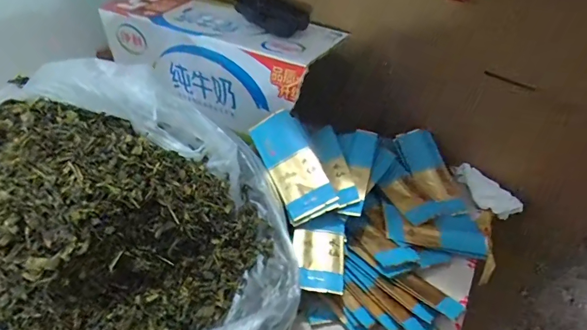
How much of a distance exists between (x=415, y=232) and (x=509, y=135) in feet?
0.67

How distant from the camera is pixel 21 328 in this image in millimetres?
256

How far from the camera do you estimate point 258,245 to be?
36.7 cm

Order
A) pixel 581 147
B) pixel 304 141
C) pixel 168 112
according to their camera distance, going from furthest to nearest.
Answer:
pixel 581 147
pixel 304 141
pixel 168 112

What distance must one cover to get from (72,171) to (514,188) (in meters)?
0.58

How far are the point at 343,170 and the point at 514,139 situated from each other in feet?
0.83

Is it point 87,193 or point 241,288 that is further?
point 241,288

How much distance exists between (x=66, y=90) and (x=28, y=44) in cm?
60.4

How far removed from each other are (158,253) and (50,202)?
9.2 cm

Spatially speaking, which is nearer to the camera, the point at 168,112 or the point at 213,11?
the point at 168,112

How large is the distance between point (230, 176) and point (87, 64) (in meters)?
0.17

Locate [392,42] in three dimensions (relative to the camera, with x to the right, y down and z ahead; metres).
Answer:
(0.123, -0.153, 0.489)

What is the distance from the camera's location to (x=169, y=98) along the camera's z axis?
0.39 meters

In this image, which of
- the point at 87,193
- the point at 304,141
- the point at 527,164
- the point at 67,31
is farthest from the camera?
the point at 67,31

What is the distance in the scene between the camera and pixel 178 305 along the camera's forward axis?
0.33 metres

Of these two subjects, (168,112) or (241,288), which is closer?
(241,288)

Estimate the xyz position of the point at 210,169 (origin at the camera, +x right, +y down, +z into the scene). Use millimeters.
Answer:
(-83, 5, 392)

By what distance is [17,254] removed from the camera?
263 millimetres

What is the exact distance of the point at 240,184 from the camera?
396mm

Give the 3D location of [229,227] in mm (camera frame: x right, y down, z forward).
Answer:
(-58, 56, 357)

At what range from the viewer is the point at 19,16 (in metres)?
0.80

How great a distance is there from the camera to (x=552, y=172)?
0.55m

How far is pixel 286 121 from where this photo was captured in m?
0.47
